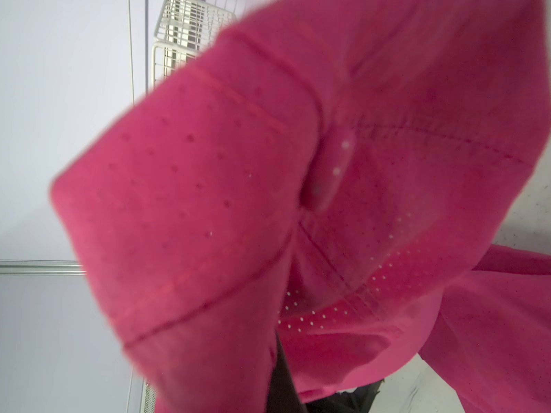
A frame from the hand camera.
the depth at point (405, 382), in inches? 15.6 in
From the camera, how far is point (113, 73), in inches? 12.8 in
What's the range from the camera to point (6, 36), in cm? 26.1 cm
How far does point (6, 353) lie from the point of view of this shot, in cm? 52.6 cm
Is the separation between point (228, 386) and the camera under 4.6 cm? No
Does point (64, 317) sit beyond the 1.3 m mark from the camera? No
